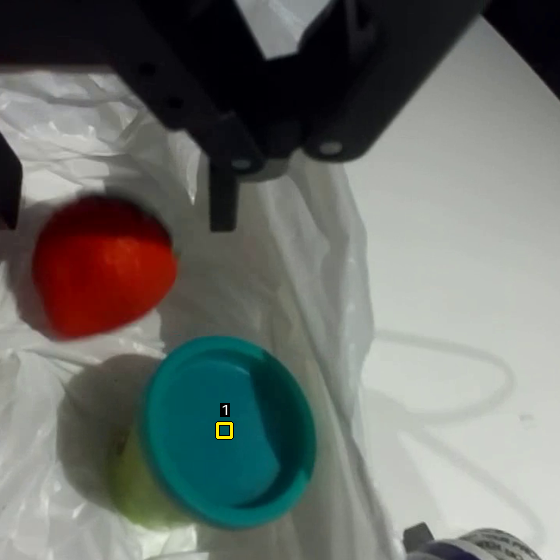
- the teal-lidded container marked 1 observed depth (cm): 15.5
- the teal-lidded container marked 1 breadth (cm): 5.0
